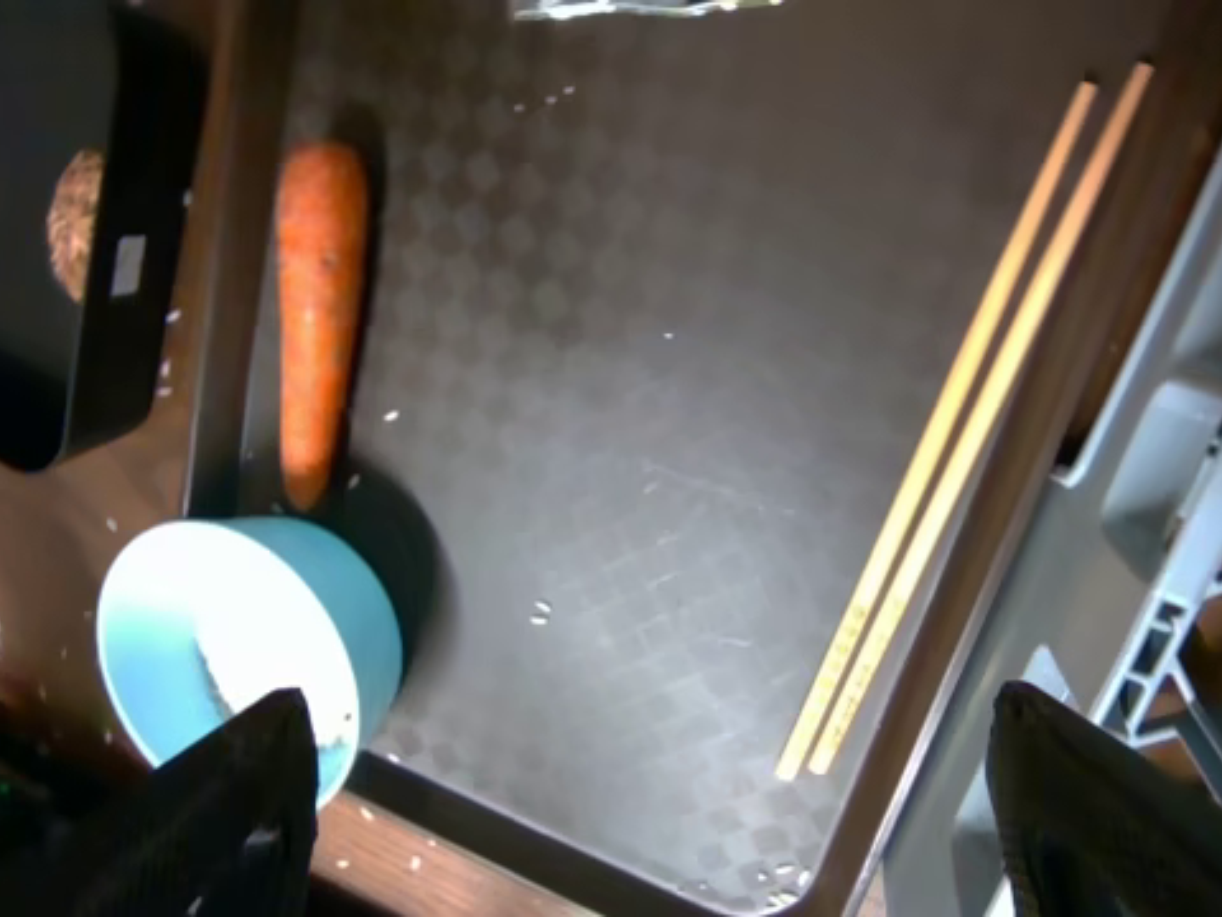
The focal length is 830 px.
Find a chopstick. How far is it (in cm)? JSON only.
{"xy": [991, 309], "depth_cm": 24.6}
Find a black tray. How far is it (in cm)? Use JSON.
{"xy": [6, 85], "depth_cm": 33.3}
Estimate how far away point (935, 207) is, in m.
0.246
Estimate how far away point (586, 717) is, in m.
0.318
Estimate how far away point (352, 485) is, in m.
0.325
